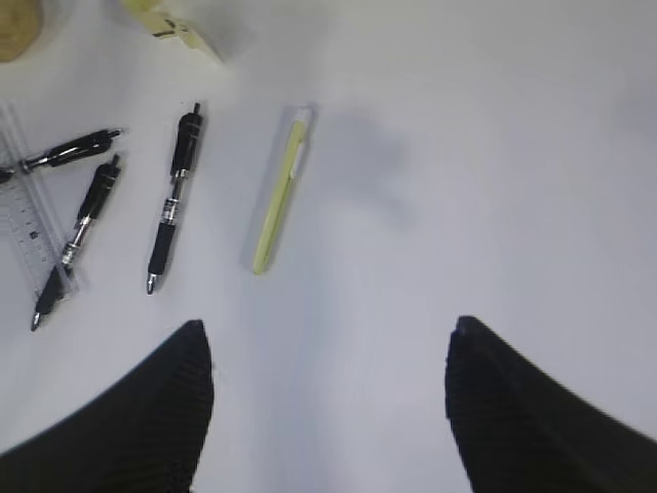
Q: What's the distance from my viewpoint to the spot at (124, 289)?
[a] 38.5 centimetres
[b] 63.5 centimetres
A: [a] 38.5 centimetres
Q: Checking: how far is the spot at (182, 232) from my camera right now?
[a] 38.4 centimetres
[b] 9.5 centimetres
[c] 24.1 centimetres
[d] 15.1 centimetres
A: [a] 38.4 centimetres
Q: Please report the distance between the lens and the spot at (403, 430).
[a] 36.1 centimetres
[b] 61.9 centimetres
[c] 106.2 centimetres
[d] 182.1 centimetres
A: [a] 36.1 centimetres
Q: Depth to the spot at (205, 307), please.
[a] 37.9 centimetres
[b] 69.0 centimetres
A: [a] 37.9 centimetres
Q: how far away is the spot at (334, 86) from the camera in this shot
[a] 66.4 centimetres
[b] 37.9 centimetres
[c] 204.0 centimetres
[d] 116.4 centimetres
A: [b] 37.9 centimetres
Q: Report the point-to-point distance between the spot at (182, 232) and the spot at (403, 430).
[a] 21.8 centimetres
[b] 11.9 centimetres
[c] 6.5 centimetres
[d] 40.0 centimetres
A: [a] 21.8 centimetres
